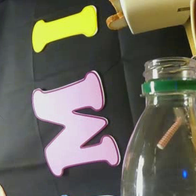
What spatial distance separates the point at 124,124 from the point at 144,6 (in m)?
0.44

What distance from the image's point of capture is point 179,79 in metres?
0.10

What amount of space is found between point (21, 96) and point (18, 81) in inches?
2.95

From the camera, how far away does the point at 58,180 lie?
0.78 meters

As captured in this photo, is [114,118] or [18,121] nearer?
[114,118]

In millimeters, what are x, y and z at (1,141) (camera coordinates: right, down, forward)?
(-434, 187, 892)

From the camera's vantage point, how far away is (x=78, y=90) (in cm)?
78.8

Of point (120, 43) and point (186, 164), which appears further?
point (120, 43)

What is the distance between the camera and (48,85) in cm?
83.5

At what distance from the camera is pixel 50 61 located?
0.85 meters

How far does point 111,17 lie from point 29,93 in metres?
0.50

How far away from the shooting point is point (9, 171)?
868 mm

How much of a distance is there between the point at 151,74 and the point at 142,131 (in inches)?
1.31

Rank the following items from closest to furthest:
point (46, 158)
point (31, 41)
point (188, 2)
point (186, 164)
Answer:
point (186, 164) → point (188, 2) → point (46, 158) → point (31, 41)

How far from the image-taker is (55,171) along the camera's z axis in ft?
2.58

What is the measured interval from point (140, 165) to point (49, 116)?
2.442ft

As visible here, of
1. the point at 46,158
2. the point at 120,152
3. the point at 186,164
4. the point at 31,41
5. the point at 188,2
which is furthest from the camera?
the point at 31,41

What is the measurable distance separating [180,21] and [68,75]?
0.45m

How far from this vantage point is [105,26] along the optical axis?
2.627ft

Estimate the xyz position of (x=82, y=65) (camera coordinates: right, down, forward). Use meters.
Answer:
(-0.060, -0.131, 0.800)

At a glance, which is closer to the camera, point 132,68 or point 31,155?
point 132,68

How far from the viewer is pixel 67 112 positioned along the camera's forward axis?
0.79m

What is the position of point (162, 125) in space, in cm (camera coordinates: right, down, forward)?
(3.0, 1.5, 9.9)
